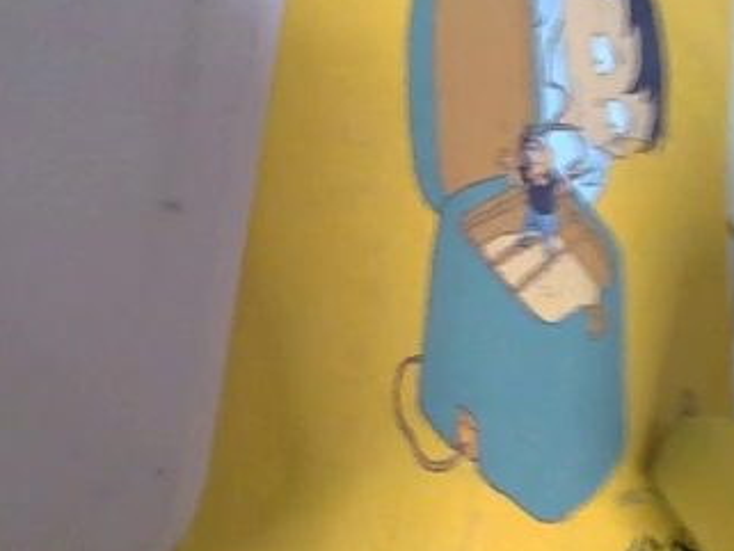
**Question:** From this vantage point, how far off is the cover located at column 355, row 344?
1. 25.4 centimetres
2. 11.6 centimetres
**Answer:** 2.

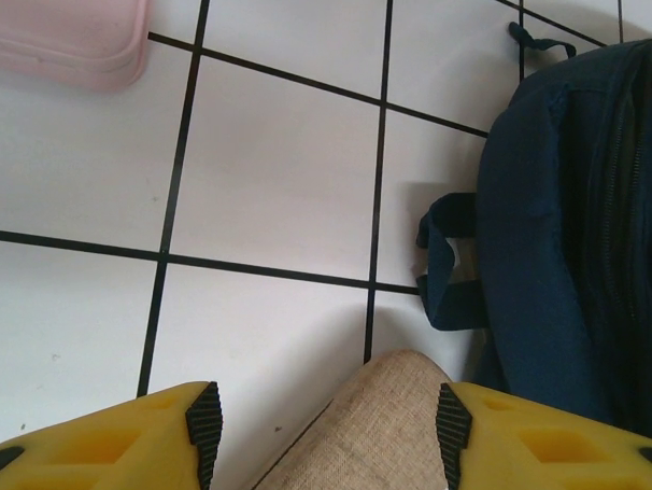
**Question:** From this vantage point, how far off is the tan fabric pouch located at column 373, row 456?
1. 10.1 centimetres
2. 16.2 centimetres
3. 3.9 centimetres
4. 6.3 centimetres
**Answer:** 2.

